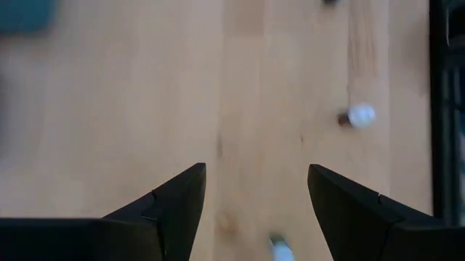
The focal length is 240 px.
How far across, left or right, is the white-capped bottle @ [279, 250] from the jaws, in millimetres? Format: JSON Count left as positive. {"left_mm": -31}
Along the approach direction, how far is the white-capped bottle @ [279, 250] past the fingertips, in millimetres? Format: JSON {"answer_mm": 71}
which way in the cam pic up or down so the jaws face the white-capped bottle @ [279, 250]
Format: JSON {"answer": "down"}
